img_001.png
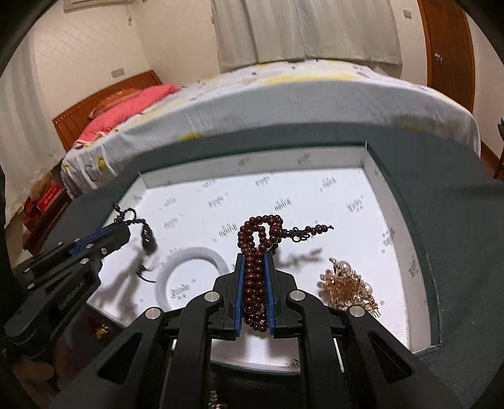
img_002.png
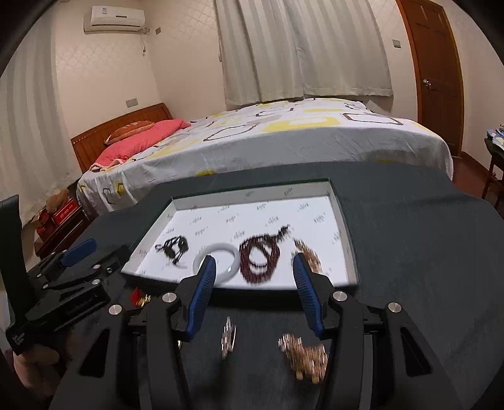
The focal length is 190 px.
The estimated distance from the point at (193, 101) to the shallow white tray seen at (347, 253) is 228.9 centimetres.
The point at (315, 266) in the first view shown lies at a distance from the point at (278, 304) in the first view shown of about 7.8 centimetres.
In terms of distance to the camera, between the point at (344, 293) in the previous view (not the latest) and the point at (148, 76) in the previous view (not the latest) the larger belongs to the point at (148, 76) in the previous view (not the latest).
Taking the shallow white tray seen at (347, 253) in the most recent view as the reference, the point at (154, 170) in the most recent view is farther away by 50.4 centimetres.
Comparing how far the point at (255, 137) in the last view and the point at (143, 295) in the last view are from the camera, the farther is the point at (255, 137) in the last view.
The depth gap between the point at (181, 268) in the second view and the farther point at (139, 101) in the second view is 135.8 centimetres.
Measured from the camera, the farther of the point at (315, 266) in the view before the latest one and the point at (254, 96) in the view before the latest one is the point at (254, 96) in the view before the latest one.
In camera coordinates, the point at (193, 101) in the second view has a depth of 189.0 centimetres.
